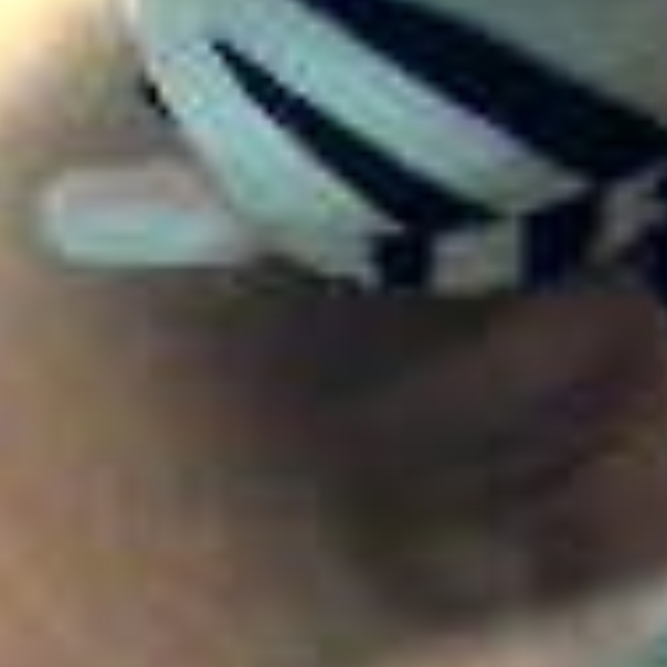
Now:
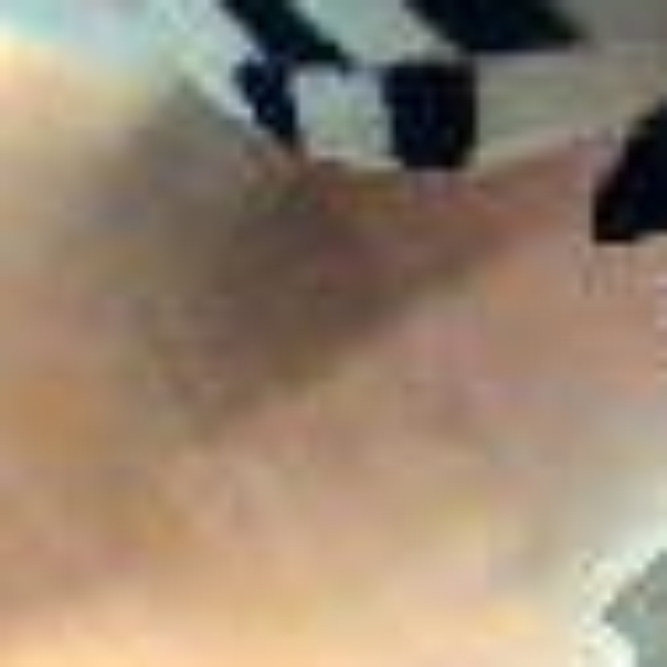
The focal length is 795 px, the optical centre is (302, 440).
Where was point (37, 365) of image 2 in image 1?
[94, 498]
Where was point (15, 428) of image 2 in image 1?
[64, 565]
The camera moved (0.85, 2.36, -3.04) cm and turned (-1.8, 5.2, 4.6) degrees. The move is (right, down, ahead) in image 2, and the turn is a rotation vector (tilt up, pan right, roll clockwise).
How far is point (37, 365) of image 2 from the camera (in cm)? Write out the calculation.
Same point in image 1: (94, 498)
Lens distortion: too large to triangulate
Depth ≈ 15.3 cm
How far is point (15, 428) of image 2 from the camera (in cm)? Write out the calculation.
Same point in image 1: (64, 565)
Lens distortion: too large to triangulate
Depth ≈ 16.0 cm
